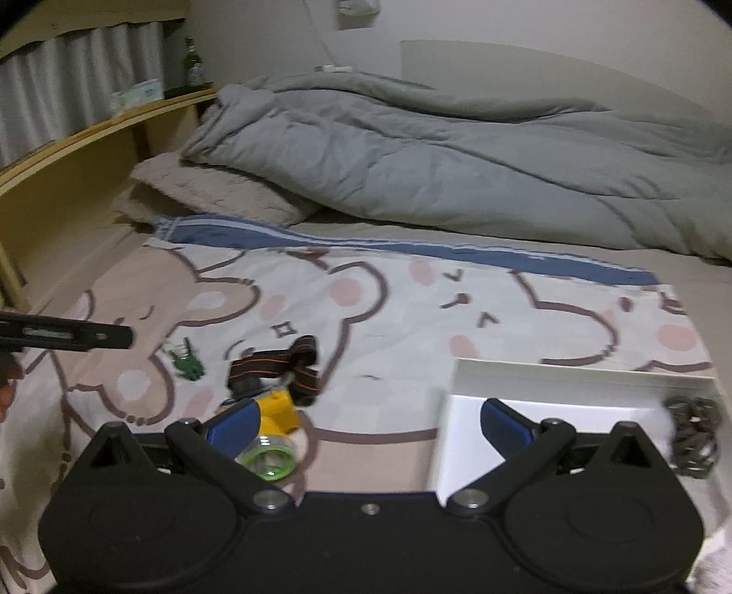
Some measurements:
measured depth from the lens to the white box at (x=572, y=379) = 28.1 centimetres
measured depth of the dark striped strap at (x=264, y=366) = 31.6 centimetres
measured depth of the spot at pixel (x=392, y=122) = 68.4 centimetres
